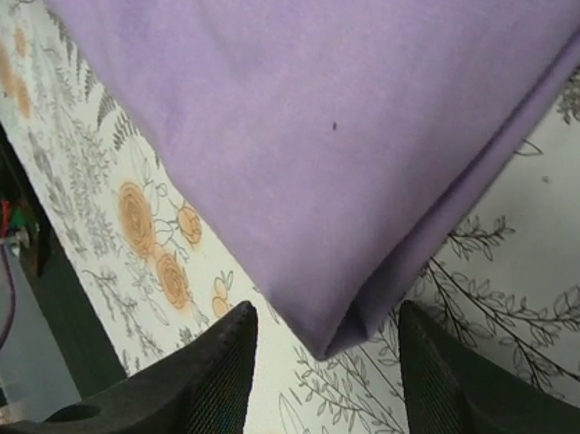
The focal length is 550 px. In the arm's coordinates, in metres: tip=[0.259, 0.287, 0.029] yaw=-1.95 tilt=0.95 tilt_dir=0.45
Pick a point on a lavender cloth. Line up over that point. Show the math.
Lavender cloth: at (333, 71)
Going straight down, the gripper lands at: (327, 313)
Offset right in the image ≈ 0.010 m
Offset up in the image ≈ 0.063 m
Image right, in the arm's axes = (cos(yaw), sin(yaw)) = (cos(-1.95), sin(-1.95)) = (-0.370, -0.929)
Image up, in the arm's axes = (-sin(yaw), cos(yaw)) = (0.929, -0.370)
Move = offset right × image right + offset up × image up = 0.010 × (-0.370, -0.929) + 0.063 × (0.929, -0.370) = (0.055, -0.033) m
Target = tip + move = (0.259, 0.287) + (0.055, -0.033) = (0.314, 0.254) m
Length of the move = √(0.055² + (-0.033)²) = 0.064 m
Lined up before the move (within 0.02 m)? 0.064 ≥ 0.02, so no
